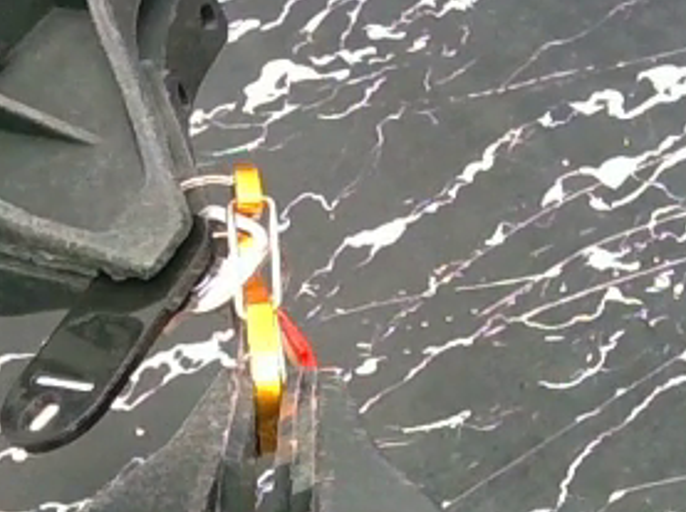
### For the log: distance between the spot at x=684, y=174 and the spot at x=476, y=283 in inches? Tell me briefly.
4.1 inches

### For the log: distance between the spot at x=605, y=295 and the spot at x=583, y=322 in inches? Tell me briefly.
0.6 inches

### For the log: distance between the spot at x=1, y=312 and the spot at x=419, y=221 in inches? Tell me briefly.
10.3 inches

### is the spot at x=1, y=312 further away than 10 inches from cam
nope

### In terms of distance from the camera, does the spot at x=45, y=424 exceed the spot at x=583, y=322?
nope

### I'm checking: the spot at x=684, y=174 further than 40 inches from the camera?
nope

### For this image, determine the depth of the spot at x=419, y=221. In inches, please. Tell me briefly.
Roughly 17.7 inches.

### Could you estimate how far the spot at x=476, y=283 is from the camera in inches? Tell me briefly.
Roughly 16.6 inches from the viewpoint.

